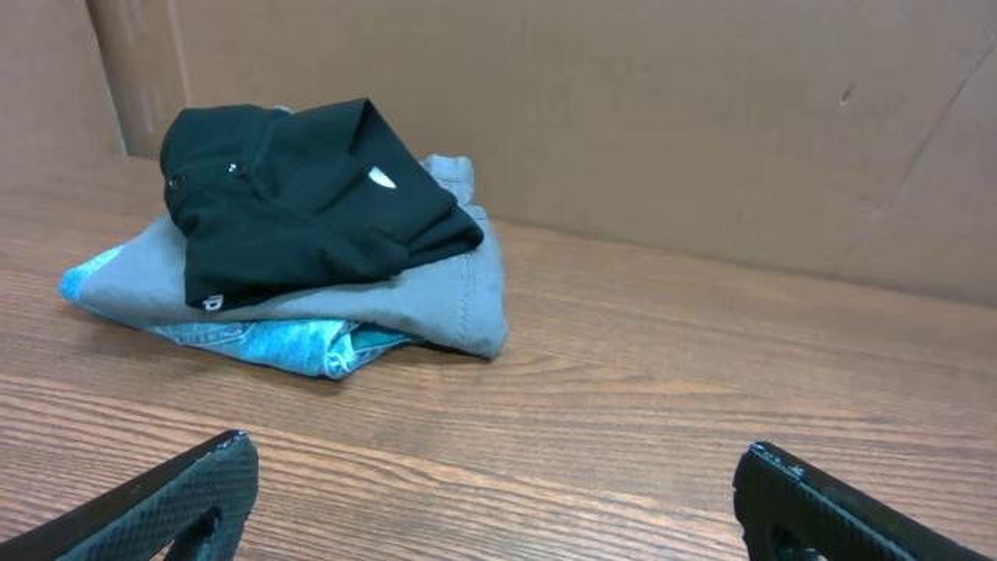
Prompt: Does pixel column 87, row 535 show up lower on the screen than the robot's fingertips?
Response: Yes.

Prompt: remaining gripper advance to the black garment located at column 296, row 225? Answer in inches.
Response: 9.7 inches from the fingertips.

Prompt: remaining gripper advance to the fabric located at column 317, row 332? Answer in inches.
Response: 8.1 inches from the fingertips.

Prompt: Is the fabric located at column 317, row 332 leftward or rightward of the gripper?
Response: Left, as far as I can tell.

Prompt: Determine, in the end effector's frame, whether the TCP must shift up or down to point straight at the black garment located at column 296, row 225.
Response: Move the gripper down.

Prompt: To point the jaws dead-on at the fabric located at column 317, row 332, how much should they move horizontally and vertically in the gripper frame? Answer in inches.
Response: It's 4.6 inches to the left and 3.9 inches down.

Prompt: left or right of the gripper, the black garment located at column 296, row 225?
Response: Should be left.

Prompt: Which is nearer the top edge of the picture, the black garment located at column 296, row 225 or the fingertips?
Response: The black garment located at column 296, row 225 is nearer the top of the picture than the fingertips.

